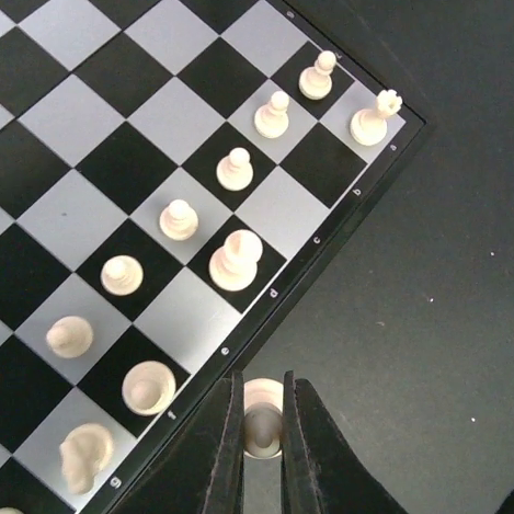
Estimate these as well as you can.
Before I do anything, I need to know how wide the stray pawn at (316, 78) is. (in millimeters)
13 millimeters.
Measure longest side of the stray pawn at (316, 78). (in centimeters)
2.2 centimeters.
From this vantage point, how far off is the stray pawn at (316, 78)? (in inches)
7.9 inches.
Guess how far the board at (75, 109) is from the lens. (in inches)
7.3 inches.
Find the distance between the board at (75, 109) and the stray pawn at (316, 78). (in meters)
0.109 meters.
